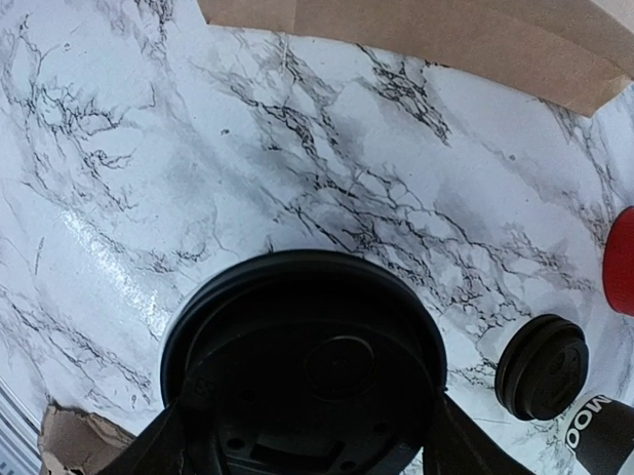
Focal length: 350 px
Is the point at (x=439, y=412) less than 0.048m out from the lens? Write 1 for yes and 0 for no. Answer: 0
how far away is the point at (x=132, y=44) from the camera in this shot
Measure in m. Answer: It's 0.191m away.
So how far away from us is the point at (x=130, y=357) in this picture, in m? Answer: The point at (x=130, y=357) sits about 0.209m away.
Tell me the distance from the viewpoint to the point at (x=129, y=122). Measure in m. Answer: 0.197m from the camera.
